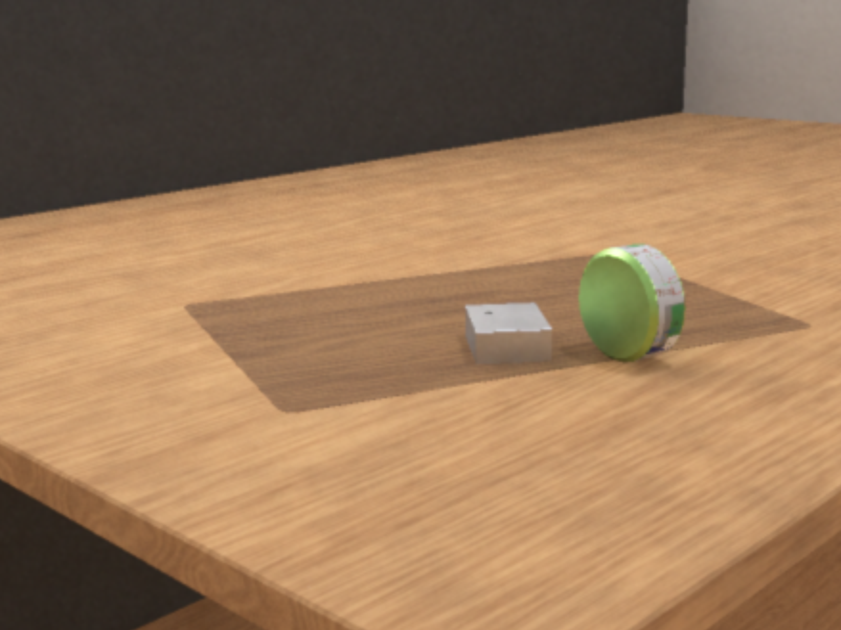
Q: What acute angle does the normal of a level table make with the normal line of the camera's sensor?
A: 74°
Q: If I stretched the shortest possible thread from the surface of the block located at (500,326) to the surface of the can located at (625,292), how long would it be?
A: 2.7 cm
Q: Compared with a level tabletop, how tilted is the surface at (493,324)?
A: 2°
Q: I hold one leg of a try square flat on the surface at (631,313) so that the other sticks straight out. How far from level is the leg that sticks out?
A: 0°
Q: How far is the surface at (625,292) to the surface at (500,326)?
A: 9.7 cm
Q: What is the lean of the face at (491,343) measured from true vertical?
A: 0°
